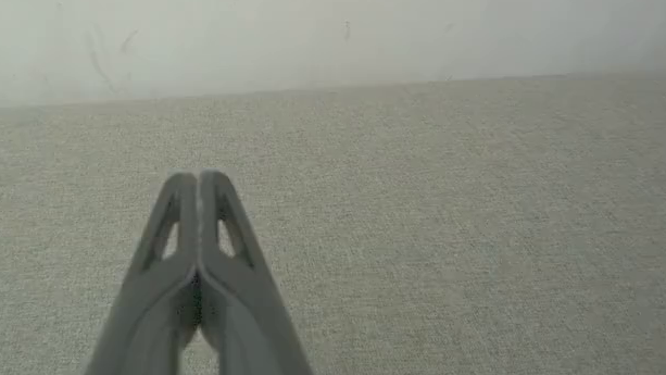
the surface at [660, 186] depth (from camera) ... 35.9 cm
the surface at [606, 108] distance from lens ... 43.8 cm
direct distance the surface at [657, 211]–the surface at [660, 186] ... 2.9 cm
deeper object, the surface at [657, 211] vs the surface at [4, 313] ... the surface at [657, 211]
